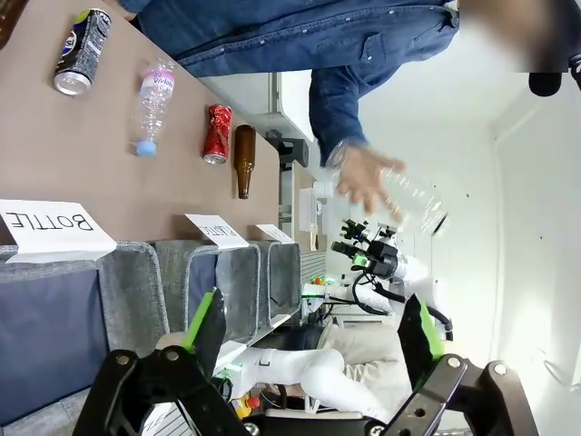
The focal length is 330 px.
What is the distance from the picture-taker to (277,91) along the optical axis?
1.407 meters

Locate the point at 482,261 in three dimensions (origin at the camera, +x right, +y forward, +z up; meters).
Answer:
(1.995, 3.006, -0.398)

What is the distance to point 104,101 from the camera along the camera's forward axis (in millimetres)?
411

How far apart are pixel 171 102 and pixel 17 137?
0.339 metres

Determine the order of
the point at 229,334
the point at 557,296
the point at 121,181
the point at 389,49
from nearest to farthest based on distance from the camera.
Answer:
the point at 121,181, the point at 389,49, the point at 229,334, the point at 557,296

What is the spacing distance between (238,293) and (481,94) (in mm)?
2852

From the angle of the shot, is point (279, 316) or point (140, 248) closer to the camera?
point (140, 248)

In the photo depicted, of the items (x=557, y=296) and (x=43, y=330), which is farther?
(x=557, y=296)

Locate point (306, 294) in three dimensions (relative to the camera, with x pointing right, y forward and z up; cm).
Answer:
(9.9, 202.5, -45.0)

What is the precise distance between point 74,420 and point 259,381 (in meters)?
0.731

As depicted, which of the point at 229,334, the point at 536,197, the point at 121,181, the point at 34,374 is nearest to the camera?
the point at 34,374

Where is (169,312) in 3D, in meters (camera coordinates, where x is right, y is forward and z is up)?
(-0.188, 0.474, -0.140)

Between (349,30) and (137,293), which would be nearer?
(137,293)

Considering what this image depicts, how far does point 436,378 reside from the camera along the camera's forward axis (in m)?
0.089

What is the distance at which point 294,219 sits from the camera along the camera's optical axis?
2.096 m

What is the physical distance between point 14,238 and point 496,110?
11.488 ft

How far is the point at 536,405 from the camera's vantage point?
173.0 cm

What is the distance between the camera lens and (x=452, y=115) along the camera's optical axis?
300.9cm

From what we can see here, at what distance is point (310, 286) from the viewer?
82.58 inches

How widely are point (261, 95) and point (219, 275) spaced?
102.2 cm

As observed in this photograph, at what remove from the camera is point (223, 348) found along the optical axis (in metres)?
0.631

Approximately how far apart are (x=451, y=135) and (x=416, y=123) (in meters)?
0.423

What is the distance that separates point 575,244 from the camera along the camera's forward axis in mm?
1633
